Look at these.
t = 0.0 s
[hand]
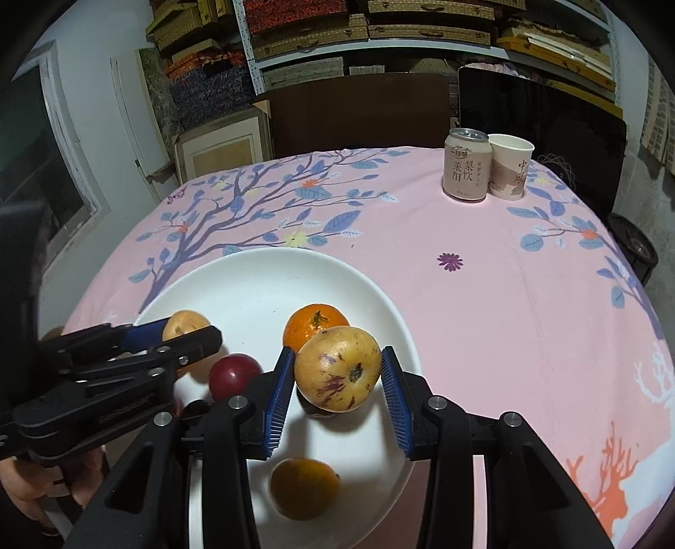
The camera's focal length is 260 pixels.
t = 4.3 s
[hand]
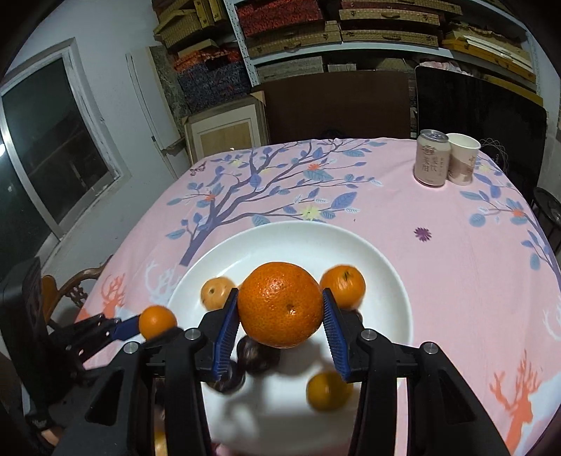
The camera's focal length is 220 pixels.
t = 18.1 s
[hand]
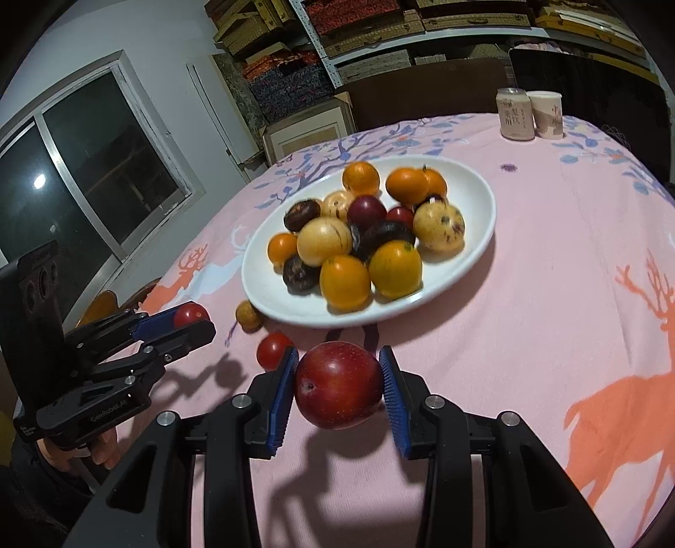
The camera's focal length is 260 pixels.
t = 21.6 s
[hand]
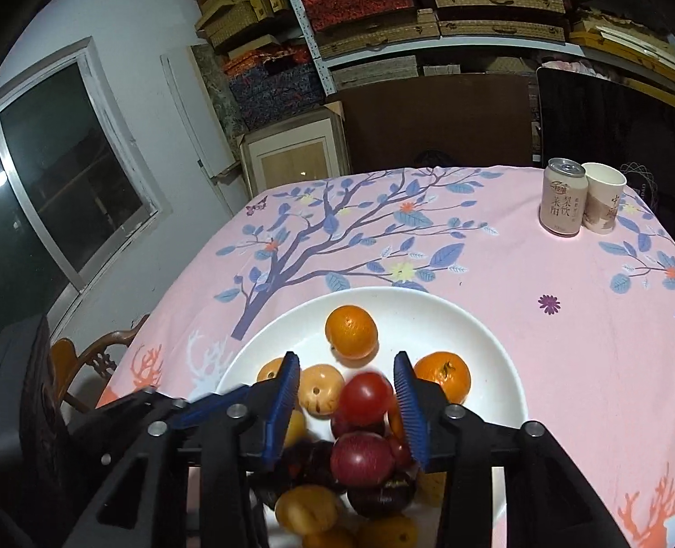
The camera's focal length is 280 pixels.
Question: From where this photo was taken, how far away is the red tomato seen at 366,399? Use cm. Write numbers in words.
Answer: Sixteen centimetres

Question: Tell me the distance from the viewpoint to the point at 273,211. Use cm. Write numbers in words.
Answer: Fifty-six centimetres

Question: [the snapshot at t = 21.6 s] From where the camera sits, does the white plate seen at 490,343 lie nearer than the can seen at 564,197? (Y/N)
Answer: Y

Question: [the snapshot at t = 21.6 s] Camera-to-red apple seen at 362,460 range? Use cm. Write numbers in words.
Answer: Thirteen centimetres

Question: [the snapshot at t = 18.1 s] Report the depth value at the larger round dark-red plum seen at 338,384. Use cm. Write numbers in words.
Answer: Ten centimetres

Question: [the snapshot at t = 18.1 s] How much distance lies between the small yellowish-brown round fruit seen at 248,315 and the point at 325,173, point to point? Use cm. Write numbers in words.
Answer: Thirty-three centimetres

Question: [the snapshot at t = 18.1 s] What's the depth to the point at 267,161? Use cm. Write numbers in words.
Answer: One hundred fifty-three centimetres

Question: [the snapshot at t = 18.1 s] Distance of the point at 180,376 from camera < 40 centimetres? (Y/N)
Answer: Y

